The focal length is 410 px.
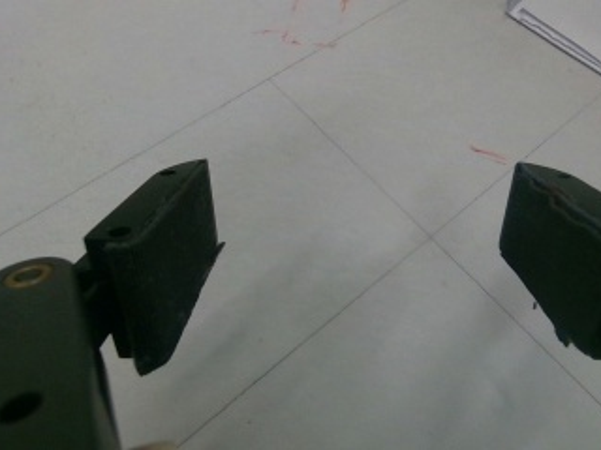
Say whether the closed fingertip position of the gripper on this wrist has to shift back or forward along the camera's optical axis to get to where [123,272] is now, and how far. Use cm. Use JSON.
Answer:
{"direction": "back", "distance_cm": 3.4}

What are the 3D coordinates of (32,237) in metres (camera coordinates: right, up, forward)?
(-0.089, -0.004, 0.143)

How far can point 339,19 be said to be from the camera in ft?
0.59

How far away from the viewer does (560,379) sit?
111mm

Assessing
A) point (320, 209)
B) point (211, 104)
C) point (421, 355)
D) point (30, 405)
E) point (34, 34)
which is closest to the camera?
point (30, 405)

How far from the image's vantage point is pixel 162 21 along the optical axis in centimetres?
18.7

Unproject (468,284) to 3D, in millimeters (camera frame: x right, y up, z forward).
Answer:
(53, -19, 125)

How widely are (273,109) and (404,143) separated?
0.174ft

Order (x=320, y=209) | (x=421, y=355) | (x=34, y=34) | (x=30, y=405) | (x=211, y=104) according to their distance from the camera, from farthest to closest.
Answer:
(x=34, y=34) → (x=211, y=104) → (x=320, y=209) → (x=421, y=355) → (x=30, y=405)

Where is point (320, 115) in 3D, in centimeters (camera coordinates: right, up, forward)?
(0.8, 4.3, 15.9)

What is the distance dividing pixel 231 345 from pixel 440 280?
6.7cm

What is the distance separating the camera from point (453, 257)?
130mm

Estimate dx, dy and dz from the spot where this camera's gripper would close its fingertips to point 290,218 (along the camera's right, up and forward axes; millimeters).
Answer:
(-17, -2, 33)

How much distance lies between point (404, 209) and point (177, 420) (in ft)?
0.31

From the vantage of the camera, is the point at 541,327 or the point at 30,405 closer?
the point at 30,405

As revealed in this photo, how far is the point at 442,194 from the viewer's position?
140mm

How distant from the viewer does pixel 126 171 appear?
0.502ft

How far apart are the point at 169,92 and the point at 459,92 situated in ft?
0.38

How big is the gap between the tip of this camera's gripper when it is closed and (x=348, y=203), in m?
0.03

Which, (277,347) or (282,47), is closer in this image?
(277,347)

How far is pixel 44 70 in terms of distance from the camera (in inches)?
7.01

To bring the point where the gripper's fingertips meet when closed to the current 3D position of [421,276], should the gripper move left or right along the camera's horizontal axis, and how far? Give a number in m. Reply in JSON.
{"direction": "right", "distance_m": 0.025}

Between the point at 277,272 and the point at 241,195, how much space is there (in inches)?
1.25

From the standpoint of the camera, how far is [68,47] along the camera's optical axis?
0.18 metres

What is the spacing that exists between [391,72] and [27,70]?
0.15 metres

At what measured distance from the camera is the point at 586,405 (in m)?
0.11
